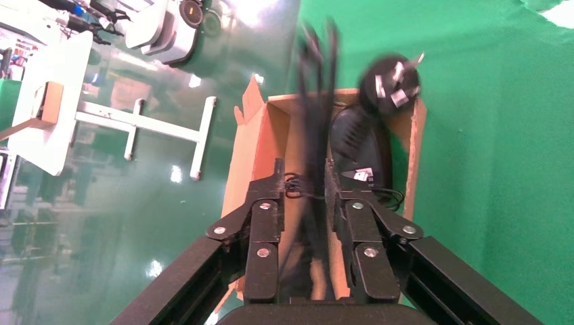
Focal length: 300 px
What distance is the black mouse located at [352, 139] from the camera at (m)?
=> About 0.291m
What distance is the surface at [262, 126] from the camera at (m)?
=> About 0.371m
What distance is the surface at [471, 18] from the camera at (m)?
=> About 0.282m
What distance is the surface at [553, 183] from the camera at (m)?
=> About 0.232m
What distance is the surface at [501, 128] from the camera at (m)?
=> About 0.256m
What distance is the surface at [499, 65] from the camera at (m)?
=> About 0.263m
